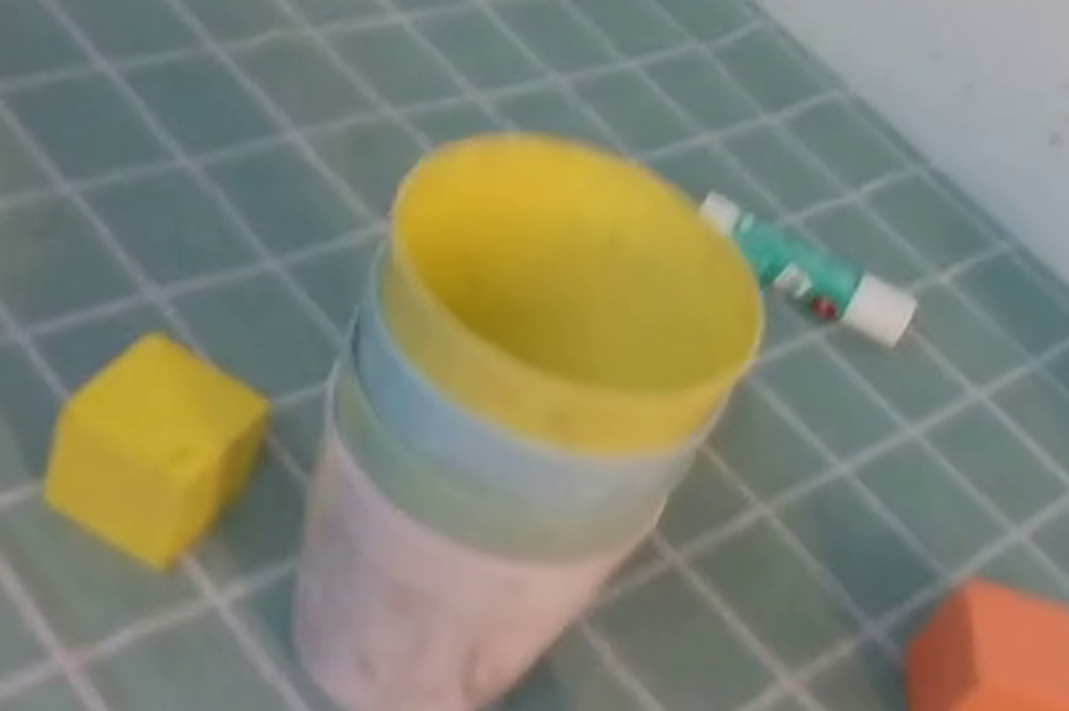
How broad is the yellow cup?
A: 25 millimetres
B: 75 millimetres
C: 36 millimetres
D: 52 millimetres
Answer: B
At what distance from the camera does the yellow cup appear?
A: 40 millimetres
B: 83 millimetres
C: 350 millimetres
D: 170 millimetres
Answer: C
